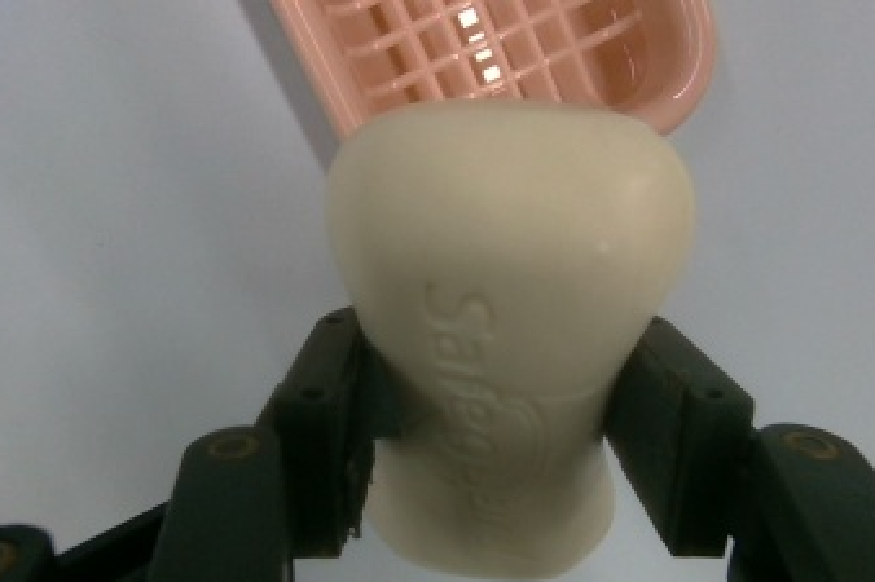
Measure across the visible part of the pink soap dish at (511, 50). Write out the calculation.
Actual size ≈ 9.4 cm
Edge pixels: (306, 68), (710, 68)
Apparent size = 710 − 306 = 404 px
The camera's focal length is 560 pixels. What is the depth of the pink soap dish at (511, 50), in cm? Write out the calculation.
Depth = focal length × actual size ÷ apparent size = 560 × 9.4 ÷ 404 = 13.0 cm
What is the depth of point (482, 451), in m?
0.088
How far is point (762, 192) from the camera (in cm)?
16.8
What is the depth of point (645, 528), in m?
0.194
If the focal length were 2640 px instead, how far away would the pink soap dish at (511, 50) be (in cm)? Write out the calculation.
Depth = focal length × actual size ÷ apparent size = 2640 × 9.4 ÷ 404 = 61.4 cm
